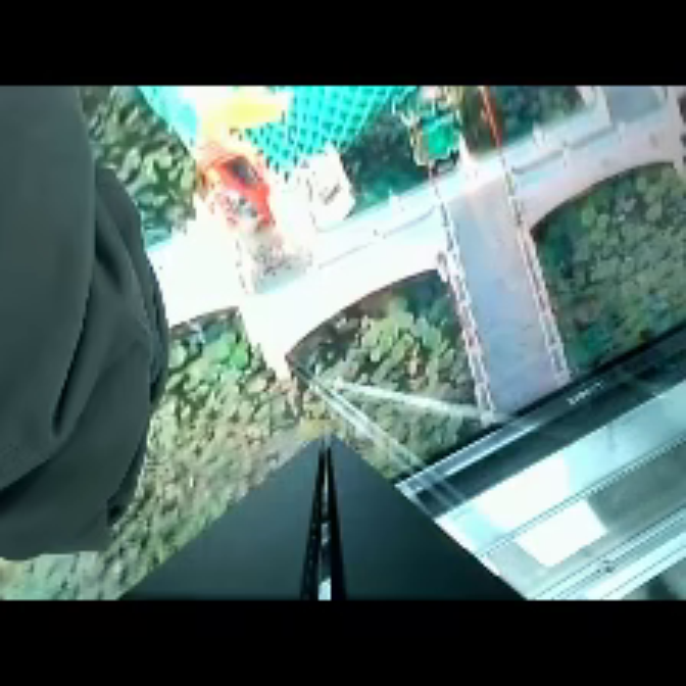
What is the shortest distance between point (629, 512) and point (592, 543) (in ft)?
0.108

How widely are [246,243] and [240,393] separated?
0.255 ft

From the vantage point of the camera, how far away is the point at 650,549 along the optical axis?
1.626 feet

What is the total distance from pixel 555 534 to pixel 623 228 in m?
0.198

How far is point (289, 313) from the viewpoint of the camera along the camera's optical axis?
0.380 m

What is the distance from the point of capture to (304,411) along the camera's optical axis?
0.399 meters

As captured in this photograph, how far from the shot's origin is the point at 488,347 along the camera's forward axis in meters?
0.432

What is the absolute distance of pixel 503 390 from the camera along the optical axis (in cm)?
44.4

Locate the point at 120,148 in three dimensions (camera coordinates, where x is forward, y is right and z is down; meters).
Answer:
(0.332, -0.090, -0.093)

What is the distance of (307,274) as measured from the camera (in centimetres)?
37.7

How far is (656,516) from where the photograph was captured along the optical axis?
50.2cm

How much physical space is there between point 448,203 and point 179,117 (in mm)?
149

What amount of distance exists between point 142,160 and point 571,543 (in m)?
0.357

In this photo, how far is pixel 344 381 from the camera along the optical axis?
0.403 m

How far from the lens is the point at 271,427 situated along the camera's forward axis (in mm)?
394

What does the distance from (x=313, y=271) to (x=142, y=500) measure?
0.148 meters

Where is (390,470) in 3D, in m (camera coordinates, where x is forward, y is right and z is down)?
(0.430, 0.041, 0.067)

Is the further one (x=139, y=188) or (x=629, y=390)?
(x=629, y=390)

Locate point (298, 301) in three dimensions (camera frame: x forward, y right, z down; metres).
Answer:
(0.380, -0.011, -0.027)
